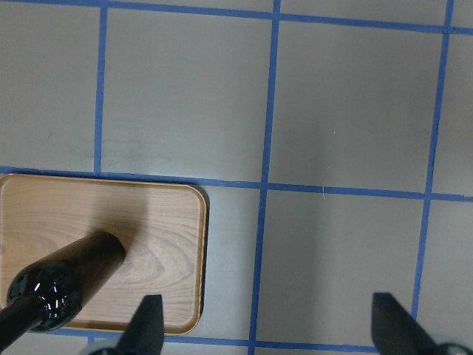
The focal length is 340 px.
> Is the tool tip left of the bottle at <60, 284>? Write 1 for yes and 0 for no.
0
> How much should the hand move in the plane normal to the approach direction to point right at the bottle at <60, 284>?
left: 19.1cm / down: 6.7cm
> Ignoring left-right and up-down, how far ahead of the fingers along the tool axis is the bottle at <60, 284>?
17.6cm
